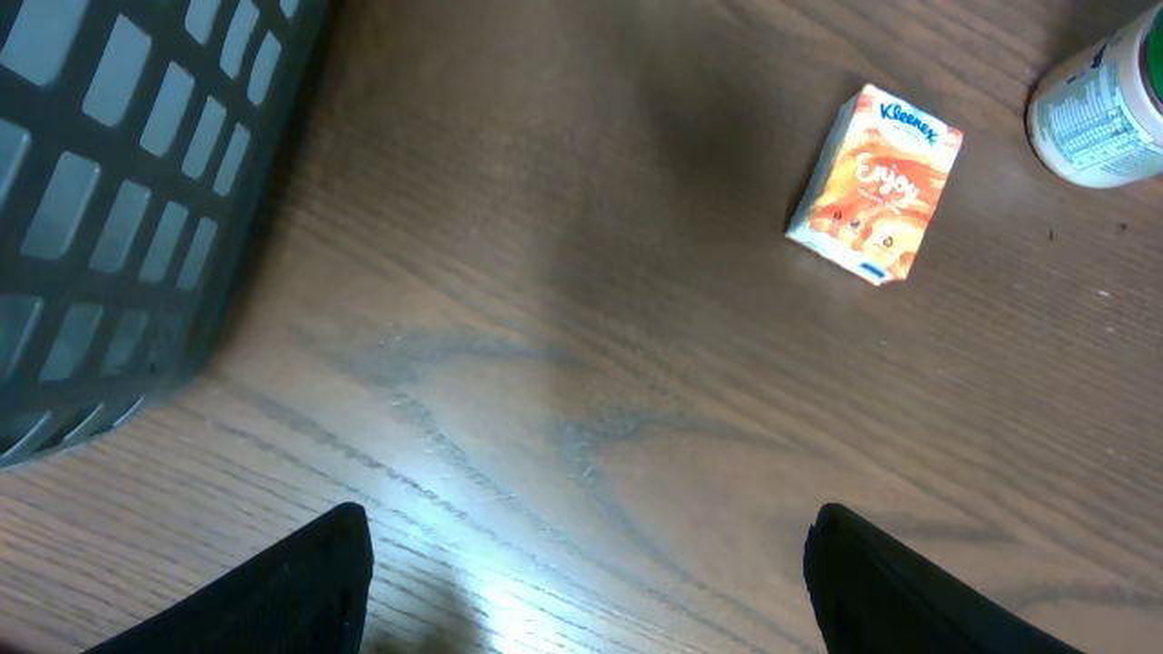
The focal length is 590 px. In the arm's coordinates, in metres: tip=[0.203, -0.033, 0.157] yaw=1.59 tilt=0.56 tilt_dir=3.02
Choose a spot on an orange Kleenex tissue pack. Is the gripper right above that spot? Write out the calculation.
Orange Kleenex tissue pack: at (865, 209)
Where the gripper would land: (550, 440)
Gap right in the picture ~ 0.131 m
Gap up in the picture ~ 0.099 m
Picture right, in the arm's axes = (cos(yaw), sin(yaw)) = (cos(1.59), sin(1.59)) = (-0.019, 1.000)
Picture up, in the arm's axes = (-sin(yaw), cos(yaw)) = (-1.000, -0.019)
Move = gap right * picture right + gap up * picture up = 0.131 * (-0.019, 1.000) + 0.099 * (-1.000, -0.019) = (-0.101, 0.129) m
Target = tip + move = (0.203, -0.033) + (-0.101, 0.129) = (0.102, 0.096) m
Length of the move = sqrt((-0.101)**2 + 0.129**2) = 0.164 m
Lined up (within 0.02 m)? 0.164 >= 0.02, so no
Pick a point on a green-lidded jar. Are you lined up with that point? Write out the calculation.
Green-lidded jar: at (1096, 102)
Where the gripper would land: (550, 440)
Gap right in the picture ~ 0.230 m
Gap up in the picture ~ 0.146 m
Picture right, in the arm's axes = (cos(yaw), sin(yaw)) = (cos(1.59), sin(1.59)) = (-0.019, 1.000)
Picture up, in the arm's axes = (-sin(yaw), cos(yaw)) = (-1.000, -0.019)
Move = gap right * picture right + gap up * picture up = 0.230 * (-0.019, 1.000) + 0.146 * (-1.000, -0.019) = (-0.150, 0.227) m
Target = tip + move = (0.203, -0.033) + (-0.150, 0.227) = (0.053, 0.194) m
Length of the move = sqrt((-0.150)**2 + 0.227**2) = 0.272 m
Lined up (within 0.02 m)? 0.272 >= 0.02, so no
